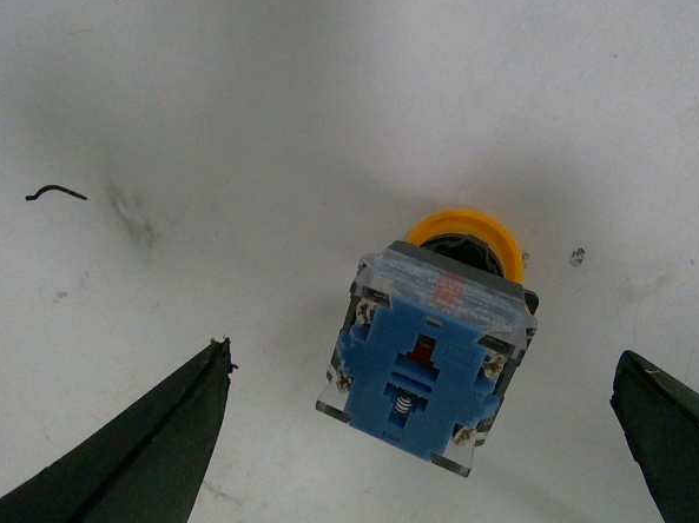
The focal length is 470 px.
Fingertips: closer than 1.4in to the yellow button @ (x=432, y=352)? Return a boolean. true
